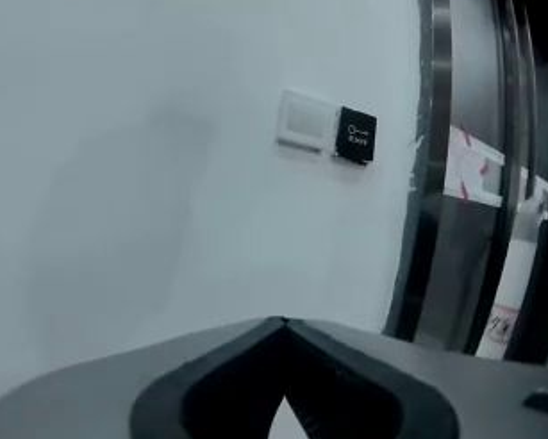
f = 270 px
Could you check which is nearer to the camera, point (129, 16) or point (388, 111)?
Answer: point (129, 16)
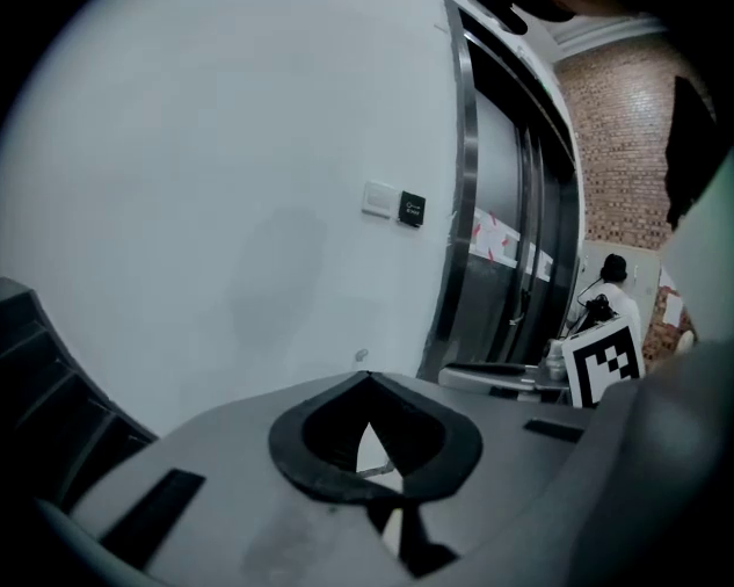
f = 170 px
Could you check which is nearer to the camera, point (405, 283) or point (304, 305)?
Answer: point (304, 305)
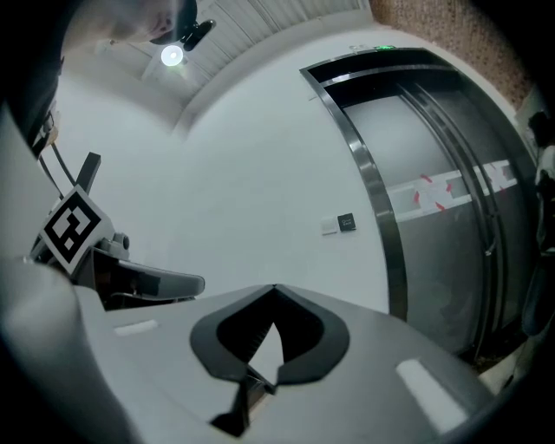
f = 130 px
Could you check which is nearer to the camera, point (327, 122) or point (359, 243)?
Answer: point (359, 243)
